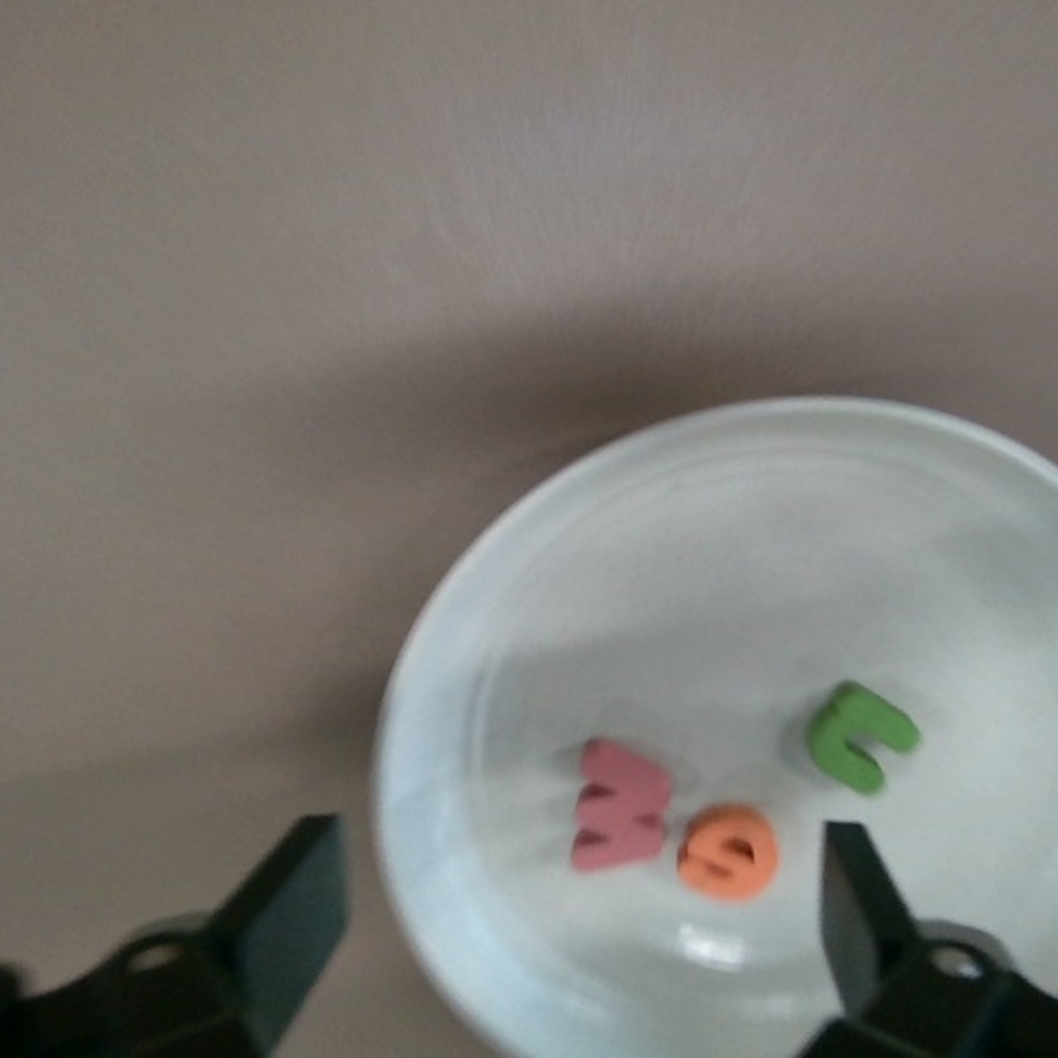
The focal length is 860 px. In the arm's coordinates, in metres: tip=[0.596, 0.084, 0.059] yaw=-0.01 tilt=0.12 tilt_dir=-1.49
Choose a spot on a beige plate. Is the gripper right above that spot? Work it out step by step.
Beige plate: at (818, 510)
Spot straight below the gripper: (600, 707)
Gap right in the image ≈ 0.055 m
Gap up in the image ≈ 0.052 m
Image right, in the arm's axes = (cos(yaw), sin(yaw)) = (cos(-0.01), sin(-0.01)) = (1.000, -0.010)
Image up, in the arm's axes = (-sin(yaw), cos(yaw)) = (0.010, 1.000)
Move = gap right × image right + gap up × image up = 0.055 × (1.000, -0.010) + 0.052 × (0.010, 1.000) = (0.056, 0.051) m
Goal = tip + move = (0.596, 0.084) + (0.056, 0.051) = (0.652, 0.135) m
Distance to move = √(0.056² + 0.051²) = 0.076 m
Lined up (within 0.02 m)? 0.076 ≥ 0.02, so no
